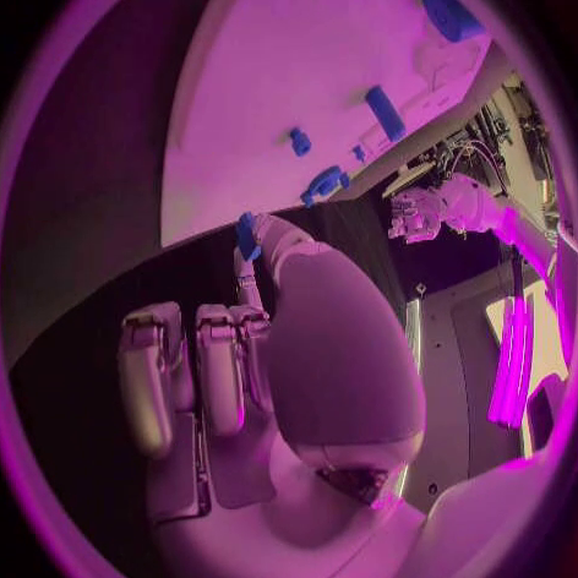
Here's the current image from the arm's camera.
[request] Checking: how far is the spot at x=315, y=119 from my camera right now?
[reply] 9.7 centimetres.
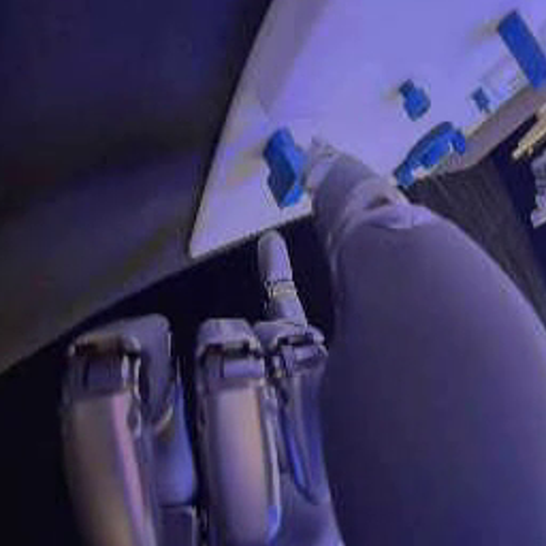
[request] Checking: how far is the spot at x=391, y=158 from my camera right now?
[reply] 25.0 centimetres.
